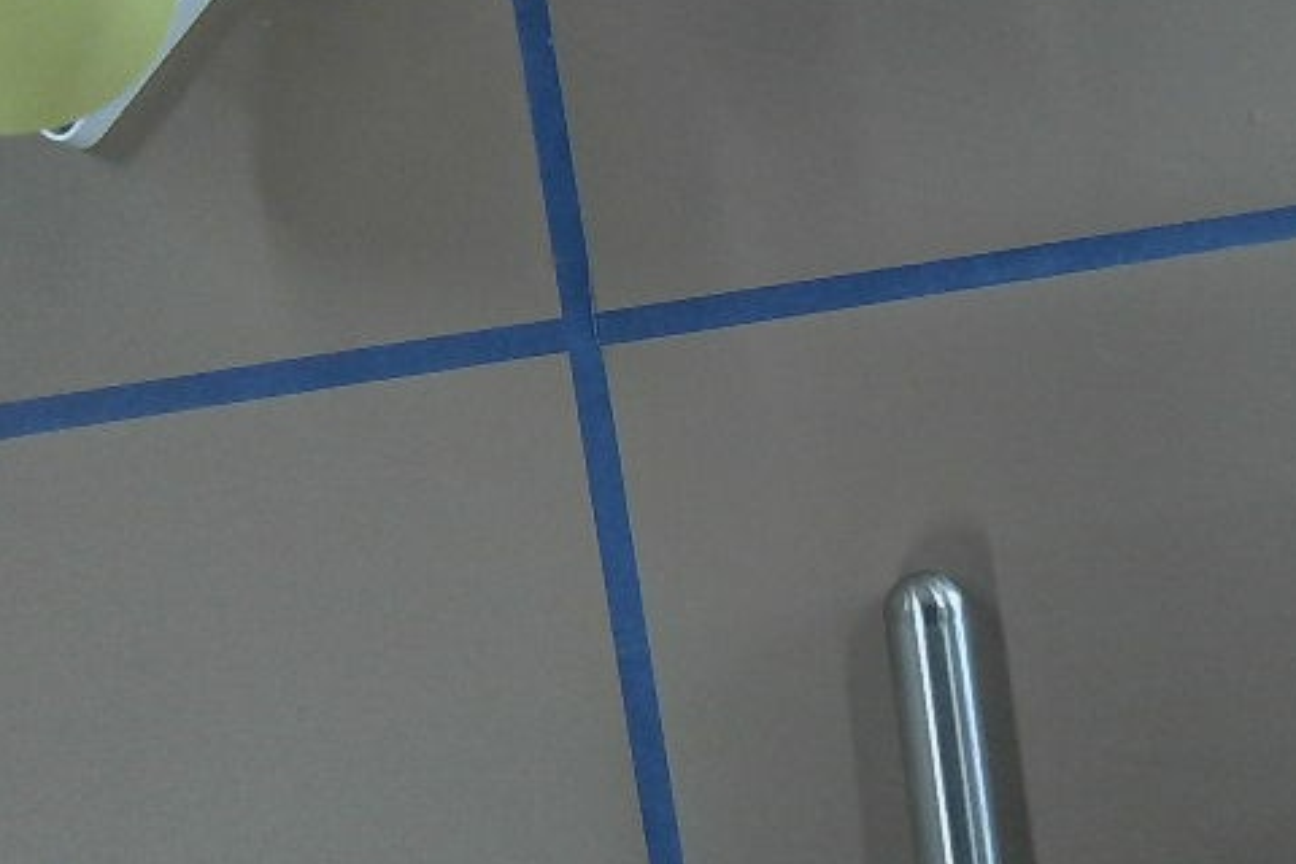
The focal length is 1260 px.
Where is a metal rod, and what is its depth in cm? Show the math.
Pixel: (924, 606)
Endpoints: (908, 793), (989, 783)
Size in the image = sqrt((989 - 908)**2 + (793 - 783)**2) = 82 px
Real size ~ 2.3 cm
Distance = focal length * real size / size in the image = 1260 * 2.3 / 82 = 35.3 cm
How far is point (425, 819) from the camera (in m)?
0.360
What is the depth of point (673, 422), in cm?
36.3
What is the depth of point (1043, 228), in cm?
36.9
